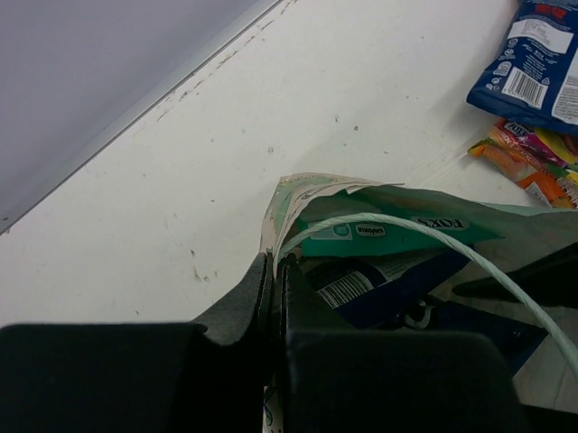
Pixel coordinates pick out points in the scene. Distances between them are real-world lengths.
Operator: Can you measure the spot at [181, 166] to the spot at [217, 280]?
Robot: Approximately 15.8 cm.
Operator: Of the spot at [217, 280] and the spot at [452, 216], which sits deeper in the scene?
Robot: The spot at [217, 280].
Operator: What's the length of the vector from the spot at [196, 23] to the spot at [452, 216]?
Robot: Approximately 42.2 cm.
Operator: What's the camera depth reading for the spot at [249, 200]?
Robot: Approximately 43.9 cm.
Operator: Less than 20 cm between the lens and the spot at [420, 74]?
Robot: No.
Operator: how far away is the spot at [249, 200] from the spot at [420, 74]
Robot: Approximately 25.5 cm.
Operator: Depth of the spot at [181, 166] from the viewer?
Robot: Approximately 46.5 cm.
